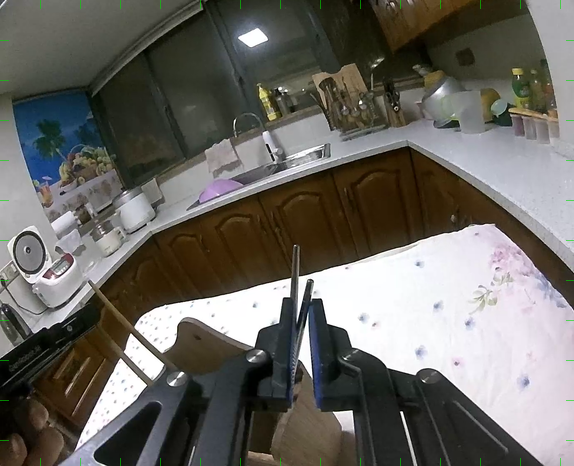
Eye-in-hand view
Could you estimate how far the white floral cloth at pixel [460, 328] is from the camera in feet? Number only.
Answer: 0.8
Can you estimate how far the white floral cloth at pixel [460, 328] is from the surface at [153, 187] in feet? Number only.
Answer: 6.8
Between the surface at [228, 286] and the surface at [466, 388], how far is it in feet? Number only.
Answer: 4.6
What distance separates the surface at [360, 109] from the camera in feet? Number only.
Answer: 4.1
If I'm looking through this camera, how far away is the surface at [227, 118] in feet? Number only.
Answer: 5.6
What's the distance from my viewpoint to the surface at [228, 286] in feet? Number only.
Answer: 4.8
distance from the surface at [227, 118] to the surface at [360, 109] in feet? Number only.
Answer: 3.2
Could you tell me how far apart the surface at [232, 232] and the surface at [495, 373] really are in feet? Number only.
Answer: 4.0
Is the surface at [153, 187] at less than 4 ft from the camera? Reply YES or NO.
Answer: NO
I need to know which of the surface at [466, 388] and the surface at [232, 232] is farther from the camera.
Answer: surface at [232, 232]
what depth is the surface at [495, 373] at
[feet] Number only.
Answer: 0.6
